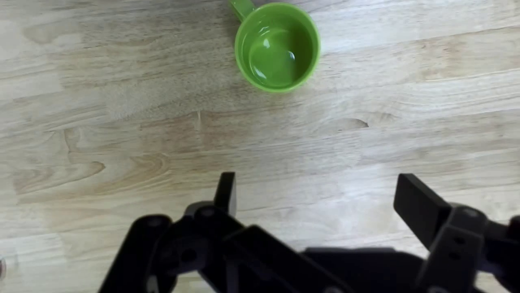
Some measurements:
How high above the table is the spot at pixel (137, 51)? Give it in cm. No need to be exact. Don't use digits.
zero centimetres
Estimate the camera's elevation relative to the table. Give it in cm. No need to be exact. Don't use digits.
forty centimetres
